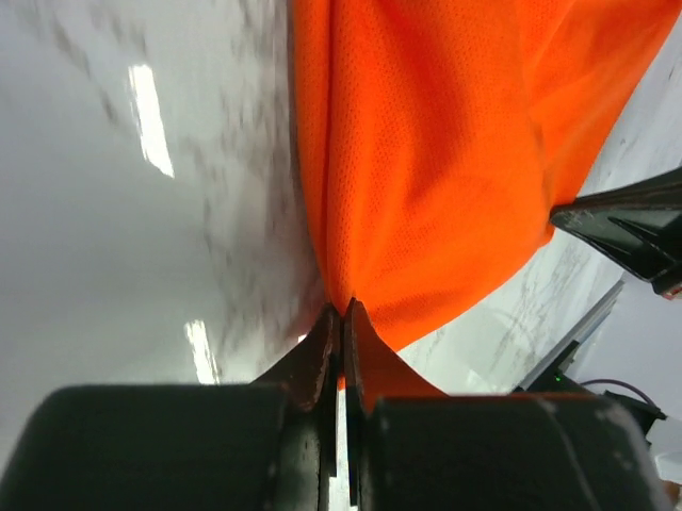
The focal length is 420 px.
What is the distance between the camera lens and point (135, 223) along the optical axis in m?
0.10

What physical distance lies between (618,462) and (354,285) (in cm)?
12.5

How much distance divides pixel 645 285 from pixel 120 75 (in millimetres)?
905

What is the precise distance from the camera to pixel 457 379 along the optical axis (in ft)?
1.11

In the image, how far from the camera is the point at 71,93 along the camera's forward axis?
0.267 feet

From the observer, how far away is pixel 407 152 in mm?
148

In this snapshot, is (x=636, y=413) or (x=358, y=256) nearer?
(x=358, y=256)

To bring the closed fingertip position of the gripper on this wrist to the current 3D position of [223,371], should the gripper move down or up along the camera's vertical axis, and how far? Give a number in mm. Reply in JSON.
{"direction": "down", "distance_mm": 21}

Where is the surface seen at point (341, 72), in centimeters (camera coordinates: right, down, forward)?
(-0.2, -5.1, 11.6)

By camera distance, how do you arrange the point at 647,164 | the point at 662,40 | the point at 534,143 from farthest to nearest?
the point at 647,164
the point at 662,40
the point at 534,143

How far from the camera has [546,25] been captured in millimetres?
172

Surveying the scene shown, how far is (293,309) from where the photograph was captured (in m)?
0.16

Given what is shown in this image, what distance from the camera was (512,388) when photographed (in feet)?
1.67

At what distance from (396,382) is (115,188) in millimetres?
75

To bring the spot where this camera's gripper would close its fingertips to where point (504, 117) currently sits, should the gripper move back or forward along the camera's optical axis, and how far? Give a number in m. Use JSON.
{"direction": "forward", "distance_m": 0.019}

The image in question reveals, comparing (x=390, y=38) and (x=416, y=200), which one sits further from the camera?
(x=416, y=200)

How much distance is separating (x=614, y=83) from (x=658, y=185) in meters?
0.07

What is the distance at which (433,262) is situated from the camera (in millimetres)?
192

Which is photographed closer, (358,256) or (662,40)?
(358,256)

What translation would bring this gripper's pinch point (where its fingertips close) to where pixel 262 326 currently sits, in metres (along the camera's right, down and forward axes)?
(-0.029, 0.006, 0.001)

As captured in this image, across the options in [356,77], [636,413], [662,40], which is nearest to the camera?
[356,77]

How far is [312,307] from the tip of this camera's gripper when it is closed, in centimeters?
1.9

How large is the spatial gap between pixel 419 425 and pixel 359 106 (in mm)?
107

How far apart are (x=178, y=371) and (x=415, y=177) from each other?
106 mm

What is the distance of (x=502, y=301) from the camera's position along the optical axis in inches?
12.79

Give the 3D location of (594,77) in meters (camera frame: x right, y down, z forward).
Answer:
(0.135, -0.099, 0.227)

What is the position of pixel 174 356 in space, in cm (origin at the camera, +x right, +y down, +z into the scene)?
(-5.3, 3.1, 12.8)
